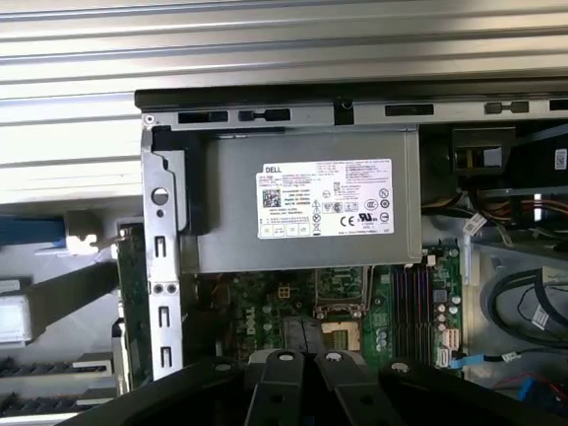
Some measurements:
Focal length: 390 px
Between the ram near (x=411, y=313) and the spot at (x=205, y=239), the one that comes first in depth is the spot at (x=205, y=239).
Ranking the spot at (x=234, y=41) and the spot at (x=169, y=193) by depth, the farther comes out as the spot at (x=234, y=41).
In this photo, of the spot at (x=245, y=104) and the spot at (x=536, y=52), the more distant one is the spot at (x=536, y=52).
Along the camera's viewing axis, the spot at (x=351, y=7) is 37 centimetres out.
